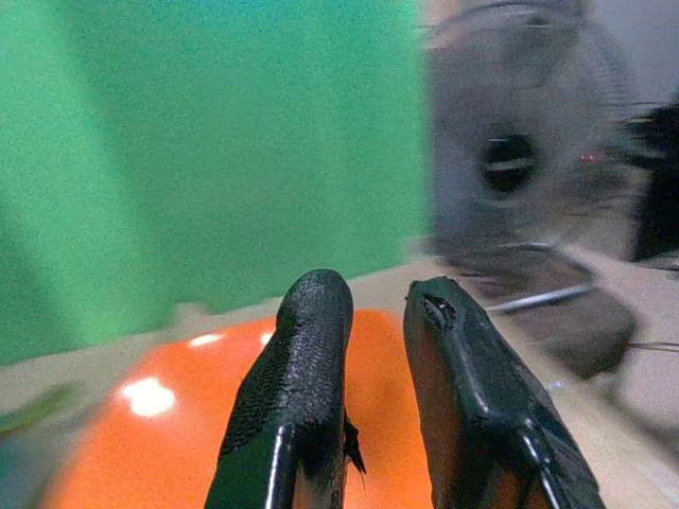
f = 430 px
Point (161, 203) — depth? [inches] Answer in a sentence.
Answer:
The estimated depth of point (161, 203) from the camera is 14.1 inches.
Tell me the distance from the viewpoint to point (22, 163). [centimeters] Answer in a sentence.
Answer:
From the viewpoint of this photo, point (22, 163) is 32.7 centimeters away.
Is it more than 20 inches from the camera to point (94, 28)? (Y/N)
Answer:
N
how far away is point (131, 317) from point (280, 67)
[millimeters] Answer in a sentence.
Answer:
From point (280, 67) to point (131, 317) it is 255 millimeters.
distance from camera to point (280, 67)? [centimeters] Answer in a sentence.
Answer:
From the lens, point (280, 67) is about 34.0 centimeters away.
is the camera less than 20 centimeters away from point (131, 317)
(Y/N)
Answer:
N
